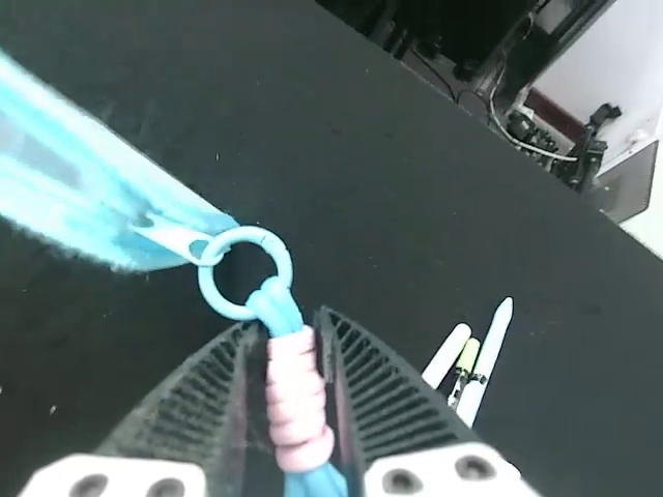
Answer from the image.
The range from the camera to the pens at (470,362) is 0.325 metres.
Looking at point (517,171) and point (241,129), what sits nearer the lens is point (241,129).
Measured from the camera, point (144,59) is 0.339 metres away.
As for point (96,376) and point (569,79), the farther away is point (569,79).
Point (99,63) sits 0.326 metres from the camera.
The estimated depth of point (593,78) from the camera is 1.208 metres.
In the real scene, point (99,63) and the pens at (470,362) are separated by 0.330 metres, point to point.
